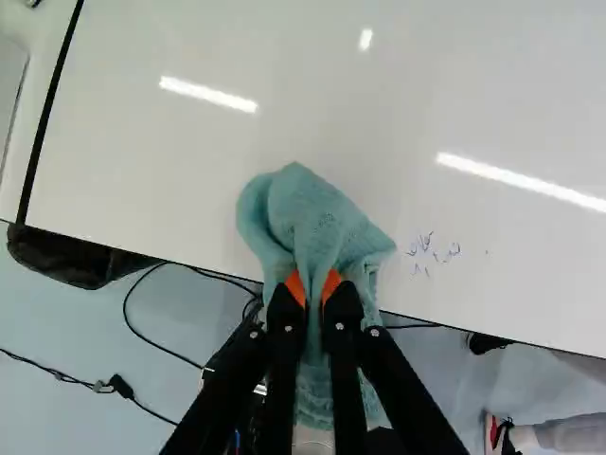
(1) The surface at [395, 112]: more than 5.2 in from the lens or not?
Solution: yes
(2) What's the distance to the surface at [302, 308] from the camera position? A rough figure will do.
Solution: 5 in
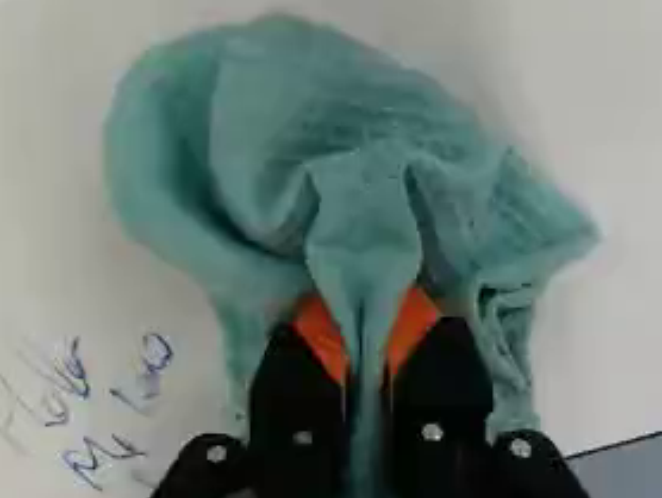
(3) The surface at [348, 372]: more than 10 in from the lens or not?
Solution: no
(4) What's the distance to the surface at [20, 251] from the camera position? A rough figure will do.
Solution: 9 in
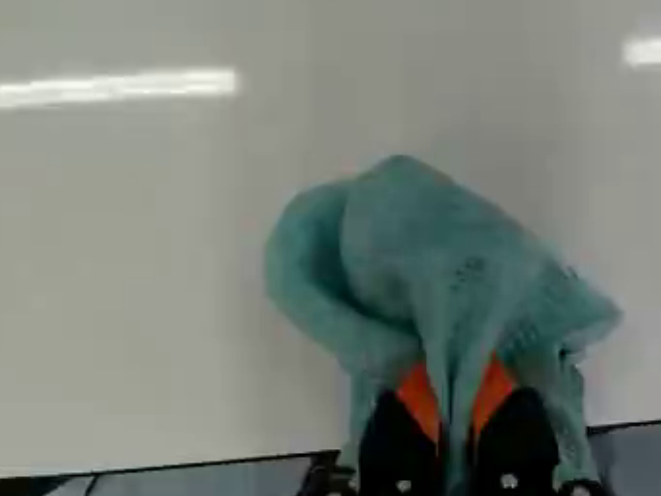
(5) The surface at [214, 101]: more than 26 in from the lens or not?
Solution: no
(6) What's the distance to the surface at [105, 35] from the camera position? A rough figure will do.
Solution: 11 in
